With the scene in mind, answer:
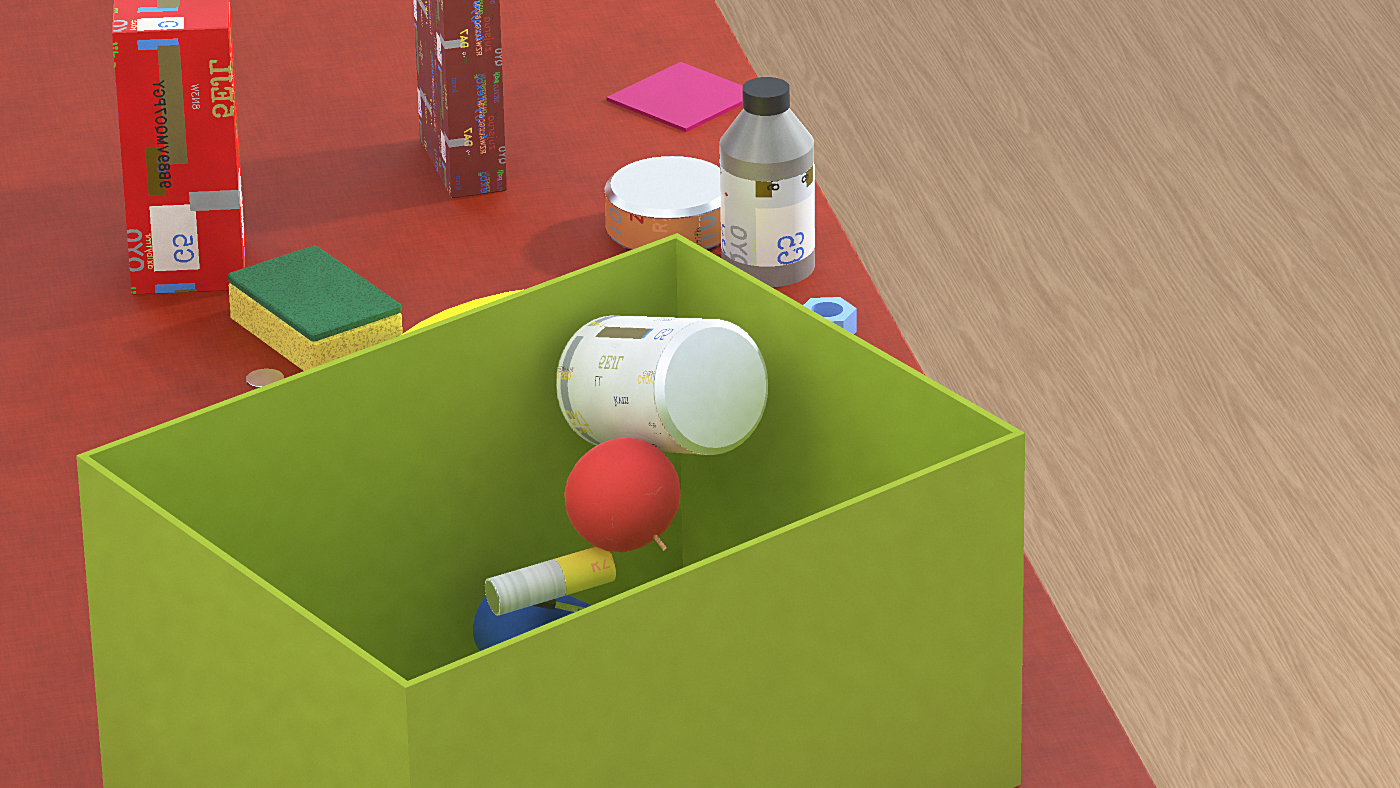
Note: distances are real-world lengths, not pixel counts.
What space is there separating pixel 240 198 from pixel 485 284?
0.17 meters

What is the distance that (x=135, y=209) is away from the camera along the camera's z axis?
3537 millimetres

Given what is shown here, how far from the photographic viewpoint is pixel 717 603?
2842 mm

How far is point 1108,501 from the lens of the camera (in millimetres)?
4758

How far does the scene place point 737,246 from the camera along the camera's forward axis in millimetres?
3555

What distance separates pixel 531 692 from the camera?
9.129 feet

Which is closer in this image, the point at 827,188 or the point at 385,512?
the point at 385,512

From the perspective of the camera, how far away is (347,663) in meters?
2.77

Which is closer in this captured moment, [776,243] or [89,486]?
[89,486]

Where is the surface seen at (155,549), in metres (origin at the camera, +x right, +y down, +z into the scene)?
(-0.283, 0.081, 2.896)

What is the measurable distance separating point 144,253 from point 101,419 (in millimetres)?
167

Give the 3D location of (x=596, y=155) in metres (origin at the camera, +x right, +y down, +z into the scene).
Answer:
(-0.069, -0.160, 3.732)

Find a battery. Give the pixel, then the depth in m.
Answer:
[549, 580], 3.039 m

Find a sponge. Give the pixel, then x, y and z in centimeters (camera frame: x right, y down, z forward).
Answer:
(312,307), at (-24.2, -5.4, 347.8)

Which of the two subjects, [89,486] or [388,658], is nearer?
[89,486]

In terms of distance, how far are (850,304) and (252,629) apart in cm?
76.0

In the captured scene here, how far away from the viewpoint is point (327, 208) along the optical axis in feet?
12.04

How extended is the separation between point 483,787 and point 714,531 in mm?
452

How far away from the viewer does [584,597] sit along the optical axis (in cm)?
320.6
